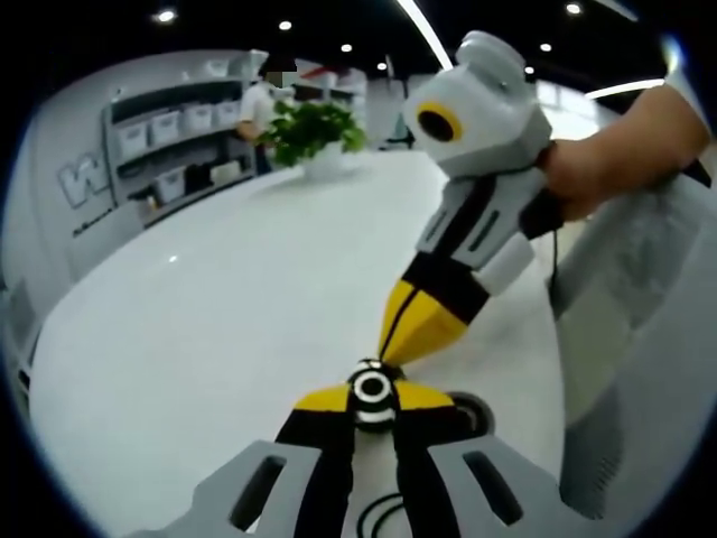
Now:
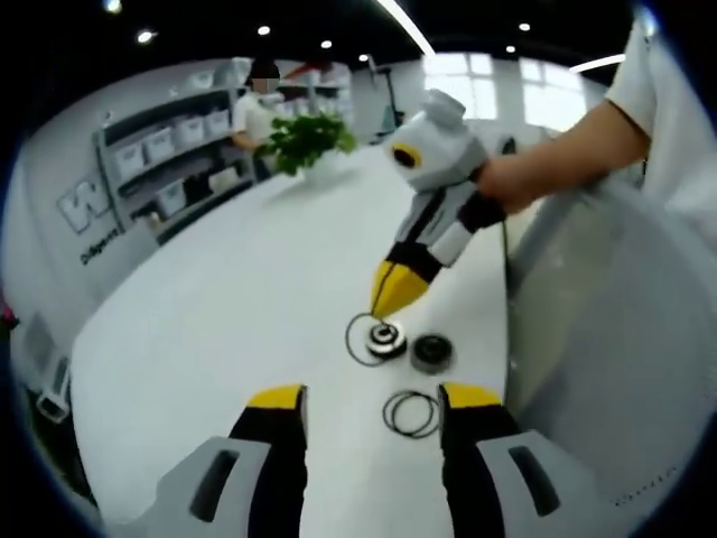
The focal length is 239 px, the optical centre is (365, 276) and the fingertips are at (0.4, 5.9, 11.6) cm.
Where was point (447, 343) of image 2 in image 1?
[483, 409]
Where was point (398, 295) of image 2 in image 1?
[420, 337]
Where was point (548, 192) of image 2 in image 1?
[619, 191]
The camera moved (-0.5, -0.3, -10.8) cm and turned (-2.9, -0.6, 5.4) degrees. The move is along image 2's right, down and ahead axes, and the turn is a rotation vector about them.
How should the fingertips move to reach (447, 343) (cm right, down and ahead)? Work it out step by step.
In image 1: (483, 409)
Lens distortion: too large to triangulate
Estimated depth ≈ 21.5 cm
Right of the camera ≈ 7.9 cm
Down from the camera ≈ 6.5 cm
From the fingertips = (right, down, depth) - fingertips = (7.9, 6.5, 21.5) - (0.4, 5.9, 11.6) = (7.5, 0.6, 9.9) cm
Between the fingers? no
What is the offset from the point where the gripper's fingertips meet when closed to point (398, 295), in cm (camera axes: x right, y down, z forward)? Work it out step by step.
In image 1: (420, 337)
Lens distortion: small
Without the rotation = (420, 337) rotated by (2.9, 0.6, -5.4) degrees = (427, 319)
Disparity in x = 427 - 398 = 29 px
Pixels from centre = 427 - 365 = 62 px
Depth = (focal length · move right - pixels from centre · move ahead) / disparity = (239 · (-0.5) - 62 · (-10.8)) / 29 = (-119.5 - (-669.6)) / 29 = 550.1 / 29 = 19.0 cm
Right of the camera = (x - centre x) · depth / focal length = (398 - 365) · 19.0 / 239 = 2.6 cm
Down from the camera = (y - centre y) · depth / focal length = (295 - 276) · 19.0 / 239 = 1.5 cm
From the fingertips = (right, down, depth) - fingertips = (2.6, 1.5, 19.0) - (0.4, 5.9, 11.6) = (2.2, -4.4, 7.4) cm
Between the fingers? no
